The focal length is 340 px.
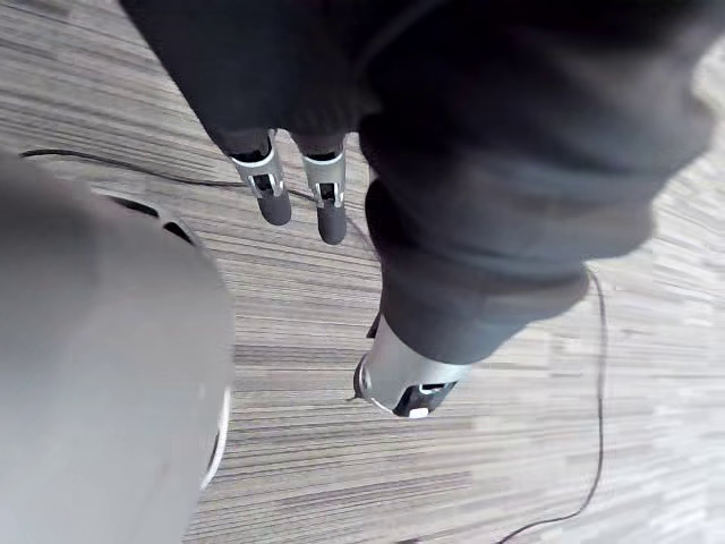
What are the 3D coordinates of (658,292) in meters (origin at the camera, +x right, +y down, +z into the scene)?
(0.921, 0.025, 1.100)

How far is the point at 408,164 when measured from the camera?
0.064m

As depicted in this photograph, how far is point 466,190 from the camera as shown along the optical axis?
2.44 inches

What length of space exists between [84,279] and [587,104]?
0.101 metres

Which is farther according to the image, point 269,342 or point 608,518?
point 608,518

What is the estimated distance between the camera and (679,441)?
1.142 metres

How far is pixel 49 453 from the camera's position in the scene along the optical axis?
6.8 centimetres

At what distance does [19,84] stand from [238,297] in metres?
0.417

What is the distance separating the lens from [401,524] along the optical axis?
28.42 inches

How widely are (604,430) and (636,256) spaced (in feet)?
1.722

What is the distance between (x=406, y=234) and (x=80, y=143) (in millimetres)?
649

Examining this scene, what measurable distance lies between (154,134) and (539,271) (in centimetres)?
65.9

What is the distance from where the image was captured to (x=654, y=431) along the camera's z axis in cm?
108.0

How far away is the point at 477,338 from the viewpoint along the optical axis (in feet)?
0.319

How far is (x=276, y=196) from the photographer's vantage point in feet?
0.603

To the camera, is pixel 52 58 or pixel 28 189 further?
pixel 52 58

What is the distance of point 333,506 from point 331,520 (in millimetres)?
26

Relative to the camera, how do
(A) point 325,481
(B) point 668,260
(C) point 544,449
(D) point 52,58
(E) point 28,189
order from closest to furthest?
(E) point 28,189, (D) point 52,58, (A) point 325,481, (C) point 544,449, (B) point 668,260

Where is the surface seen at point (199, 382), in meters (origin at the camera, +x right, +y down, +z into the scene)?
(-0.049, 0.028, 0.099)

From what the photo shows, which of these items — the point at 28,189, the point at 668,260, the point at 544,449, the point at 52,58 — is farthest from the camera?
the point at 668,260

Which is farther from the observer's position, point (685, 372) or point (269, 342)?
point (685, 372)

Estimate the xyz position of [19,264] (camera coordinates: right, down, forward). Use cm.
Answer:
(-7.0, -0.4, 6.9)

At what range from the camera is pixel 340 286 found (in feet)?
2.218
